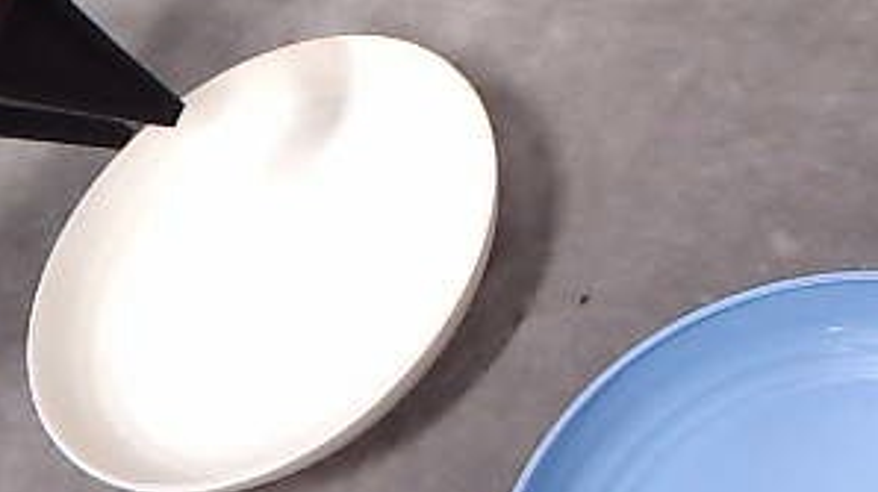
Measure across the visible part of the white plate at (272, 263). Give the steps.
Physical size ~ 19.4 cm
Edges: (75, 459), (460, 74)
Size in pixels = sqrt((460 - 75)**2 + (459 - 74)**2) = 544 px
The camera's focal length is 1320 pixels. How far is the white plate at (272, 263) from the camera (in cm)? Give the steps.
Distance from the camera = focal length * physical size / size in pixels = 1320 * 19.4 / 544 = 47.1 cm
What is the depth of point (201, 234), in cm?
53.2
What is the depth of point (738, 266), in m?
0.425
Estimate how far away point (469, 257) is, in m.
0.445
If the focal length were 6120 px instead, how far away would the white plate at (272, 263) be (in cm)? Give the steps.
Distance from the camera = focal length * physical size / size in pixels = 6120 * 19.4 / 544 = 218.2 cm
